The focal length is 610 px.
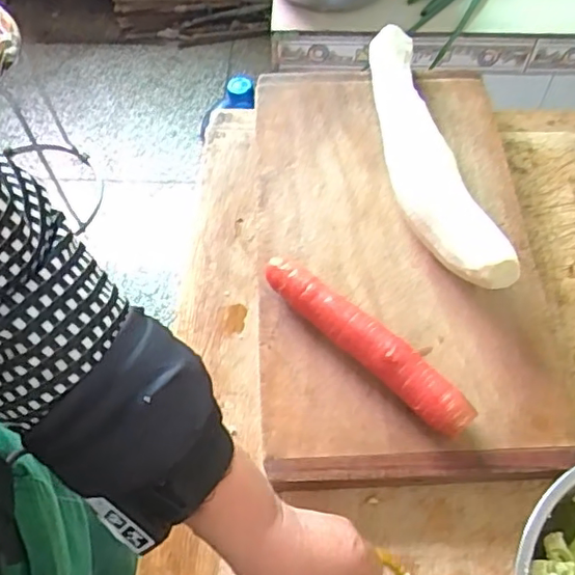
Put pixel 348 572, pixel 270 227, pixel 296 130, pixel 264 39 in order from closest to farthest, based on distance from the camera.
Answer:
pixel 348 572 → pixel 270 227 → pixel 296 130 → pixel 264 39

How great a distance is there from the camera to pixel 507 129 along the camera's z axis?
0.643 meters

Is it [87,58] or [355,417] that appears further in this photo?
[87,58]

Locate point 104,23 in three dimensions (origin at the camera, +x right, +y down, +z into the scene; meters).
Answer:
(-0.595, -0.859, 1.979)

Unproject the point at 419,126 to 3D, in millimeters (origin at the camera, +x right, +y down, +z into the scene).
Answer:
(121, -148, 554)

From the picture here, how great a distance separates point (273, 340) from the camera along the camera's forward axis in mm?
491

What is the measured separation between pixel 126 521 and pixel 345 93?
1.497ft

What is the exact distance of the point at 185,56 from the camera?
1.871m

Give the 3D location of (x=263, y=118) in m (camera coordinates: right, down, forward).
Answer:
(-0.024, -0.167, 0.601)

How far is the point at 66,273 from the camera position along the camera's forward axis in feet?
0.953

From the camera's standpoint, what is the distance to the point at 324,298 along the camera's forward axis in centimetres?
47.8

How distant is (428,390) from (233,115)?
1.248 ft

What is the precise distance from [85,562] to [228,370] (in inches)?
7.04

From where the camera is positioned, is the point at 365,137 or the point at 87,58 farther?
the point at 87,58

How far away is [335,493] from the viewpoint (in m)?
0.462

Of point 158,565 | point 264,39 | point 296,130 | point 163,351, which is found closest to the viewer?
point 163,351

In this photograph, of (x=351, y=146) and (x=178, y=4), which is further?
(x=178, y=4)

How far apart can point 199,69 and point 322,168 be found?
1.402 m

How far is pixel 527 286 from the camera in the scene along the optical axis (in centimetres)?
51.4

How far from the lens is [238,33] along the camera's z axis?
1850mm

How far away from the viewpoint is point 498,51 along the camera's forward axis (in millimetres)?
925

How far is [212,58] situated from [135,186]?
1.648ft

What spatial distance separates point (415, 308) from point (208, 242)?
20.8cm
